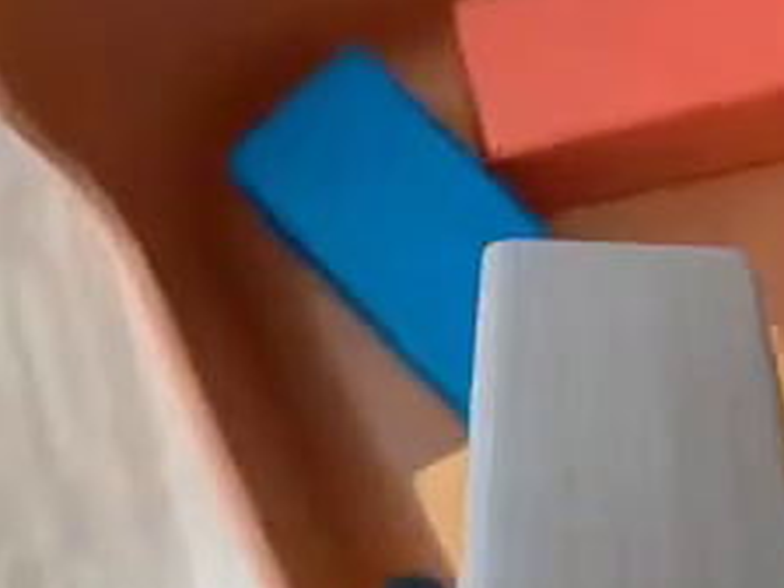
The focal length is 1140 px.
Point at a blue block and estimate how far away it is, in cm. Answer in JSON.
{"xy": [386, 211], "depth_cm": 17.7}
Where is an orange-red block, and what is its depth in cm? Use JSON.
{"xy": [652, 50], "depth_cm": 18.2}
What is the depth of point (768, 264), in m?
0.205
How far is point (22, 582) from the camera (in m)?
0.200
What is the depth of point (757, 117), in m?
0.188
